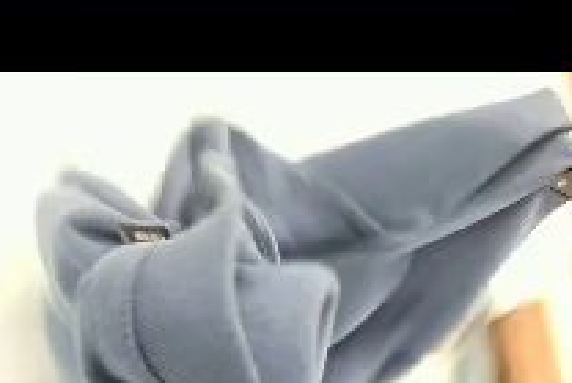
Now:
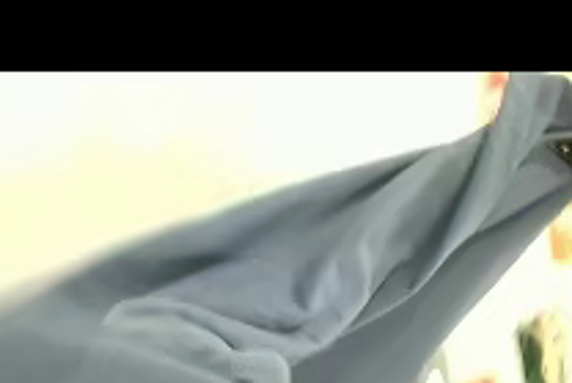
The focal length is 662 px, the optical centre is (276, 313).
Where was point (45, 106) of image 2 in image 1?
out of view
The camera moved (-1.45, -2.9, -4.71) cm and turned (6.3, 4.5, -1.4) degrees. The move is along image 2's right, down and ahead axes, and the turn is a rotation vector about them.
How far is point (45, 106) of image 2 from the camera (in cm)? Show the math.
Same point in image 1: out of view, so can't triangulate
Depth by eye: about 42.1 cm
